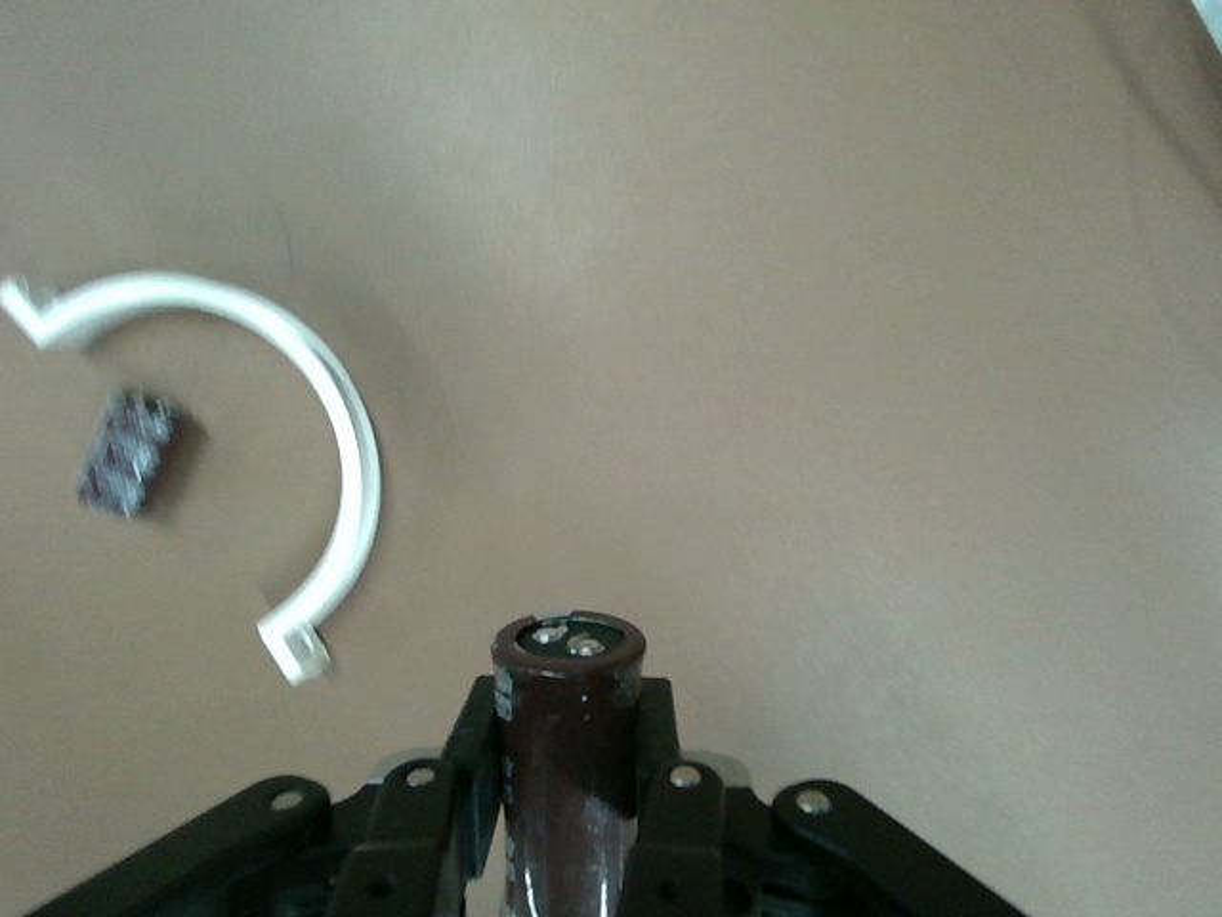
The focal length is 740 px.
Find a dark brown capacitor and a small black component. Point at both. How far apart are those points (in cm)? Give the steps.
Dark brown capacitor: at (568, 755), depth ≈ 13.5 cm
Small black component: at (128, 451), depth ≈ 30.4 cm
Difference in the image plane ≈ 20.2 cm
Depth difference = 30.4 - 13.5 = 16.9 cm
Straight-line distance = √(difference in the image plane² + depth difference²) = √(20.2² + 16.9²) = 26.3 cm
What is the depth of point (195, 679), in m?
0.338
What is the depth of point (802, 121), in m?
0.304
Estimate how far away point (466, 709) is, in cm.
14.6
